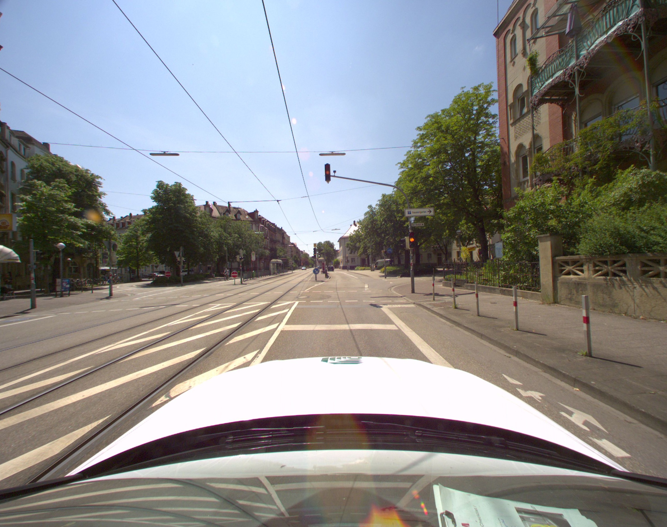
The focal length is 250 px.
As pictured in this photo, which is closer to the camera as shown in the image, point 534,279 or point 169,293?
point 534,279

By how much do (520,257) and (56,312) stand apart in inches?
783

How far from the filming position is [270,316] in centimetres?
749

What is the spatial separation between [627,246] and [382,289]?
10833mm

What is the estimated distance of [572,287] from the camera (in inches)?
269

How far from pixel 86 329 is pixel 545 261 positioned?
1315 centimetres

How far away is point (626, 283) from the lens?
5.61m

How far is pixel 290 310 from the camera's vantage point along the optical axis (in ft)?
27.8

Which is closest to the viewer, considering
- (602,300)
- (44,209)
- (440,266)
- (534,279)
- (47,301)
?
(602,300)

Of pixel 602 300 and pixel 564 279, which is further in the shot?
pixel 564 279

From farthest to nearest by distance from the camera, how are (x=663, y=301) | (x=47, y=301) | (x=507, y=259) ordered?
(x=47, y=301), (x=507, y=259), (x=663, y=301)

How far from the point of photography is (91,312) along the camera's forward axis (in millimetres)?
10549

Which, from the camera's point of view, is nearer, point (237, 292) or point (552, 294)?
point (552, 294)

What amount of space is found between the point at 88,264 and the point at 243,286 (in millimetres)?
36557

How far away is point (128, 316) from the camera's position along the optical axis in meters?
8.59

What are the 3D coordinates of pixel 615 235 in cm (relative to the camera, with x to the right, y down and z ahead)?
(647, -61, 581)

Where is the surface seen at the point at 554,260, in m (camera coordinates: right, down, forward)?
(6.36, -0.05, 7.35)

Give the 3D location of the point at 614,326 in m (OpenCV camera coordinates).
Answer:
(5.43, 1.25, 4.89)

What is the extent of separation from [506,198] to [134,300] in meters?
24.7

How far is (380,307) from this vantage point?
8.99 m

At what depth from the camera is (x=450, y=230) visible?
40.2m

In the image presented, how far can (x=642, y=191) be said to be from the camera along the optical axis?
26.0 feet

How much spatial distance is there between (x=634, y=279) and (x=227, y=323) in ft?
31.7
